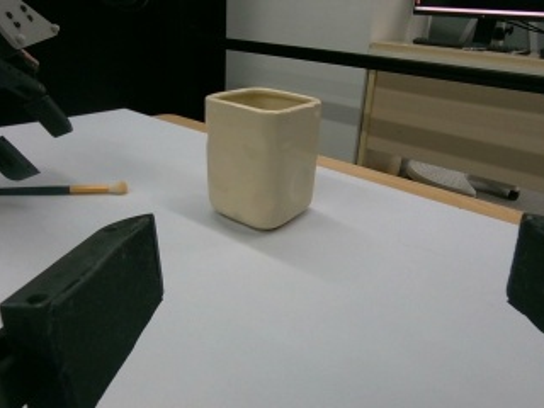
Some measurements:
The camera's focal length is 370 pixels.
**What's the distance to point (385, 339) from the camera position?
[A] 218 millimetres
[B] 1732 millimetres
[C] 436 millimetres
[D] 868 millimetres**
[A] 218 millimetres

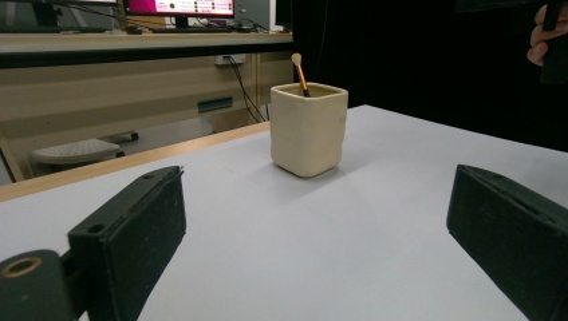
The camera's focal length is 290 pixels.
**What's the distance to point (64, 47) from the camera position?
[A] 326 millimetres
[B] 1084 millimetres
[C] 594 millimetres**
[B] 1084 millimetres

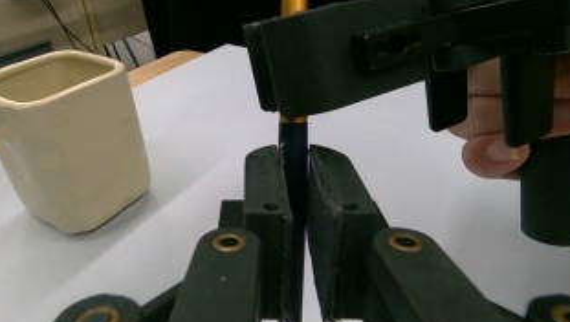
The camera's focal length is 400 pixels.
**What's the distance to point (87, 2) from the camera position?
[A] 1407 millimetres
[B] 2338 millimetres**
[A] 1407 millimetres

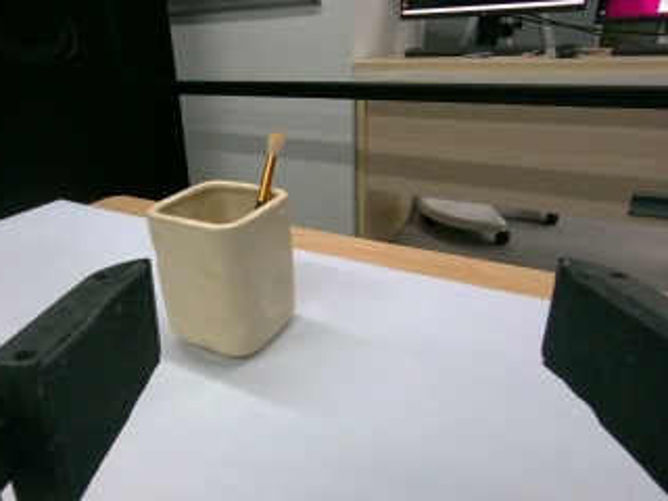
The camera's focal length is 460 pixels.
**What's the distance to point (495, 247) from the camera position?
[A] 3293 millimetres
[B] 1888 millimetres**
[B] 1888 millimetres

